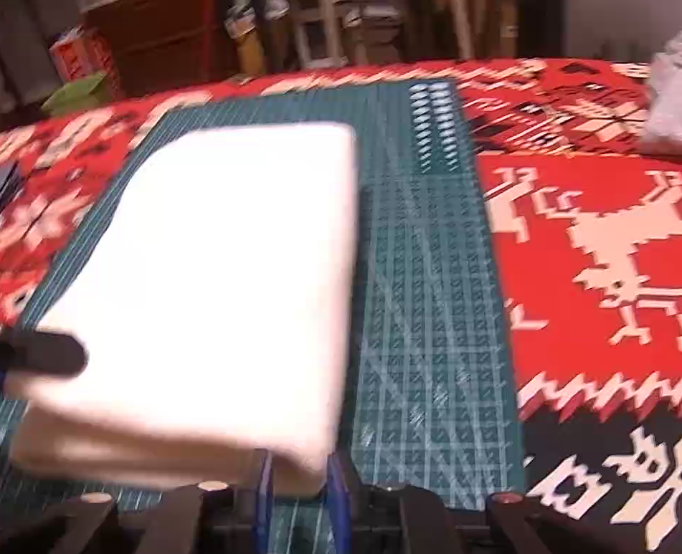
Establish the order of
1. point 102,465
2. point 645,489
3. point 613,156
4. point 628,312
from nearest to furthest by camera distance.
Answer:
point 645,489 → point 102,465 → point 628,312 → point 613,156

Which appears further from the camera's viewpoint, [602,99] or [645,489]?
[602,99]

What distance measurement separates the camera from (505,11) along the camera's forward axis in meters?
1.512

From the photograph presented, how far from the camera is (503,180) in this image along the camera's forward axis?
34.2 cm

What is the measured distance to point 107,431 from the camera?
0.187 meters

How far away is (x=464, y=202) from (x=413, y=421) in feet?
0.530

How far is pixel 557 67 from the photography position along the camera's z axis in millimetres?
492

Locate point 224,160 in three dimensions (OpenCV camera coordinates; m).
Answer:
(-0.067, -0.069, 0.300)

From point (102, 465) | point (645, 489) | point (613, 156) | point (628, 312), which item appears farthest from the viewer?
point (613, 156)

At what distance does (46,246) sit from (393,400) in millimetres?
305

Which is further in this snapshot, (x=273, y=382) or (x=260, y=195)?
(x=260, y=195)

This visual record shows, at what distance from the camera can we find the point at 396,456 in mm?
204

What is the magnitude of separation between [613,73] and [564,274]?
1.093ft

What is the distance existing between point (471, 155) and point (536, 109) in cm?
10.6

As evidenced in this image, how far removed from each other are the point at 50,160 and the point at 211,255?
0.384 metres

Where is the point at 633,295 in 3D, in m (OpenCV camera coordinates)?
(0.154, 0.006, 0.249)

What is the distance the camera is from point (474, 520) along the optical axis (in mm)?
82

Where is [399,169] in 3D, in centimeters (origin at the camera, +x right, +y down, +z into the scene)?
(4.1, -7.6, 36.8)

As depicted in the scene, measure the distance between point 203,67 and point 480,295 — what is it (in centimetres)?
172.0

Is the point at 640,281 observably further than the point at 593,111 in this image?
No

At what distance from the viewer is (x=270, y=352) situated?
19.9 centimetres

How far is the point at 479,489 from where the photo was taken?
18.7cm

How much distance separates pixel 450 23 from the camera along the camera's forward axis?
59.38 inches
